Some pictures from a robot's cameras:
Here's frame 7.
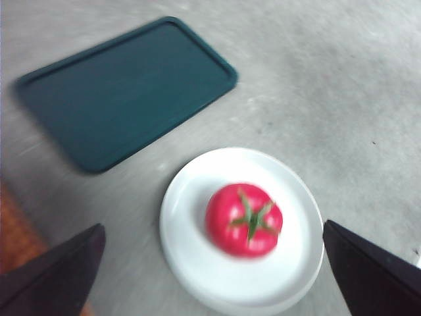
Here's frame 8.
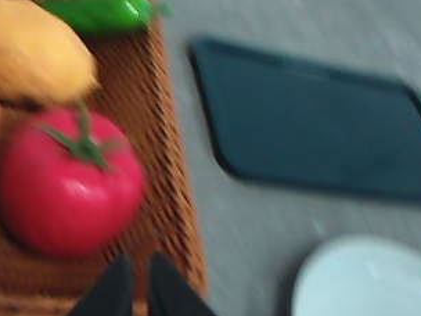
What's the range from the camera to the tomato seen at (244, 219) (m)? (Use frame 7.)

approximately 0.291 m

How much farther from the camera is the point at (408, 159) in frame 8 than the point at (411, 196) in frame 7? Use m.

0.175 m

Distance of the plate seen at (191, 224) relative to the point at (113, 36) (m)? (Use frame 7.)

approximately 0.307 m

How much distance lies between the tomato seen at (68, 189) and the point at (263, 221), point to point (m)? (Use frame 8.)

approximately 0.200 m

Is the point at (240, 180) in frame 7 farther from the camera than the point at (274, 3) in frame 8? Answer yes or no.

no

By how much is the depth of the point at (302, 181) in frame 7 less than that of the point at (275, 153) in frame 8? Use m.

0.119 m

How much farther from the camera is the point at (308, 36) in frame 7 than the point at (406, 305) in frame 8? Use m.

0.083 m

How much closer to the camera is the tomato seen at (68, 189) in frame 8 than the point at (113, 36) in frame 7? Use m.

0.146 m

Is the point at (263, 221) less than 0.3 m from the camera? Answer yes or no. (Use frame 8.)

no

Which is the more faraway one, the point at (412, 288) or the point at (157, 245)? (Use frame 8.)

the point at (412, 288)

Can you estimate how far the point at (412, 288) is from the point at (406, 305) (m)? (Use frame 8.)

approximately 0.016 m

